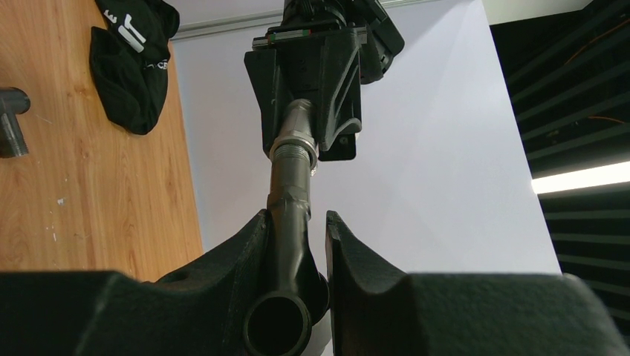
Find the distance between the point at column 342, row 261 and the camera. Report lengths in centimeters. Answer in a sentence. Measured from the camera, the point at column 342, row 261 is 8.8 cm away.
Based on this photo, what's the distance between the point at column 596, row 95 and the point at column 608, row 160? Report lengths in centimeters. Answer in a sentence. The real-world distance between the point at column 596, row 95 and the point at column 608, row 160 is approximately 40.7 cm.
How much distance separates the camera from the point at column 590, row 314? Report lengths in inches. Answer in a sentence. Measured from the camera, the point at column 590, row 314 is 1.3 in away.
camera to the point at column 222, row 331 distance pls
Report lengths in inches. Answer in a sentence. From the viewpoint of this photo, the point at column 222, row 331 is 2.5 in away.
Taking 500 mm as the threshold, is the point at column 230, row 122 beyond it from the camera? yes
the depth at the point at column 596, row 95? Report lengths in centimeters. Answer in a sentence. The z-distance from the camera to the point at column 596, row 95 is 192.2 cm.
